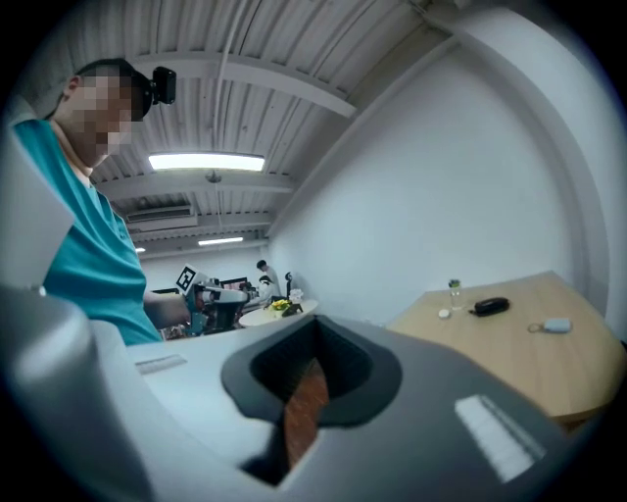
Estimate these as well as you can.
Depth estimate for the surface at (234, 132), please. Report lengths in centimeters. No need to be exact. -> It's roughly 130 centimeters from the lens.
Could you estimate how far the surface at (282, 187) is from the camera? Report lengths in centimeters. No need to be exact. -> 228 centimeters, roughly.
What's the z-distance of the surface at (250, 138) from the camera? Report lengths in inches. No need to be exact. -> About 57 inches.
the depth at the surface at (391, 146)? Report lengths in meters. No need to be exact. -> About 1.03 meters from the camera.
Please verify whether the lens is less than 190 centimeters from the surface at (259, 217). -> No.
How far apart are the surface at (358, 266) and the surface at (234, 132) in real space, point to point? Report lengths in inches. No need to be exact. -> Roughly 81 inches in a straight line.
